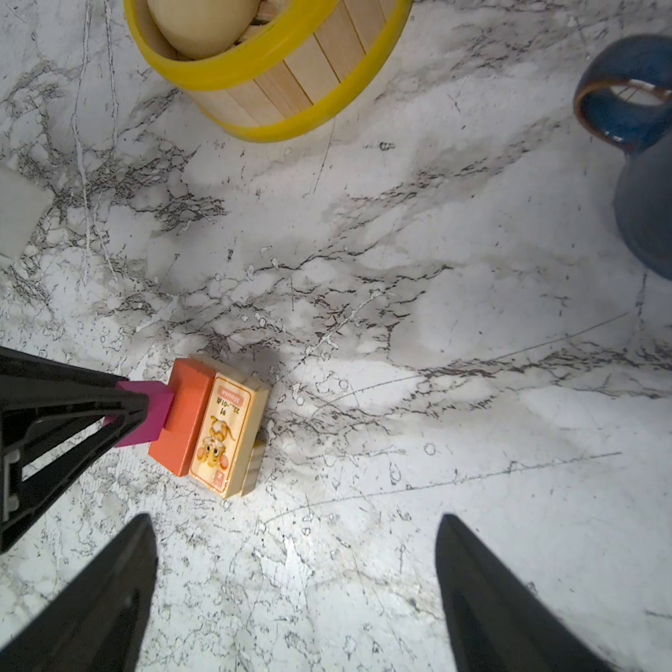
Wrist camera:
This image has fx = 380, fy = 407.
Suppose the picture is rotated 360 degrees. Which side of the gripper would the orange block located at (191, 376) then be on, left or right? left
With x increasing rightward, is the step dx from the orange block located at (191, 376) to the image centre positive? yes
